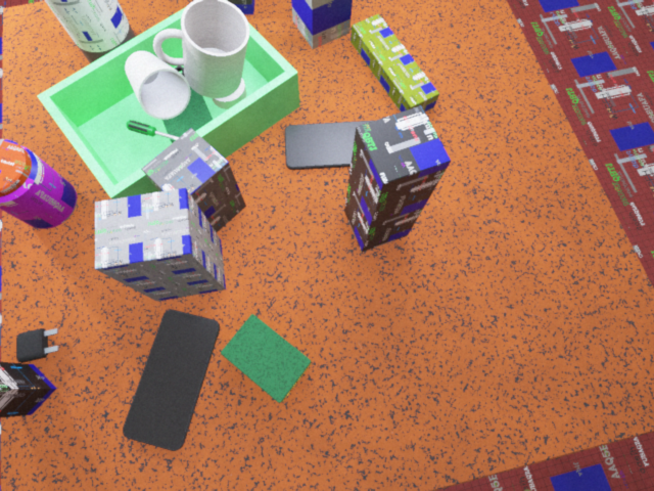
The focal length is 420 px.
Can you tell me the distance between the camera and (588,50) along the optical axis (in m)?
1.475

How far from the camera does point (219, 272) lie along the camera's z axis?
0.525 m

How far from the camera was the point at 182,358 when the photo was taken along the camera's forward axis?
1.696 feet

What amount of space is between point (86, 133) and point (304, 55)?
363 mm

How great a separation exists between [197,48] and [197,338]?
0.362 meters

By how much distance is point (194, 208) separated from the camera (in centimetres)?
44.8

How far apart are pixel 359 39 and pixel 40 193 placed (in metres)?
0.508

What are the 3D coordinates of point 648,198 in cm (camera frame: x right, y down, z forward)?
(96.8, -14.0, 129.6)

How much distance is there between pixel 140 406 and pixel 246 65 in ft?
1.718

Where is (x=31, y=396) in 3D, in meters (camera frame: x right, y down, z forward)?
(-0.345, 0.175, 0.472)

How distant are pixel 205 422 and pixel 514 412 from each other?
37.4 centimetres

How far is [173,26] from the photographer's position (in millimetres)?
609

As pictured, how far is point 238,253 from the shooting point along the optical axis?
571 millimetres

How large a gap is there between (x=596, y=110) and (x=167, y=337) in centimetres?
149.6

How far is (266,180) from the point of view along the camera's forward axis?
0.607 m

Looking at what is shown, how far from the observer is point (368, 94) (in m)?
0.658

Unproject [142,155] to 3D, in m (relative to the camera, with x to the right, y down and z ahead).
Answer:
(-0.277, -0.134, 0.614)

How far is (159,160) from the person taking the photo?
47.4cm
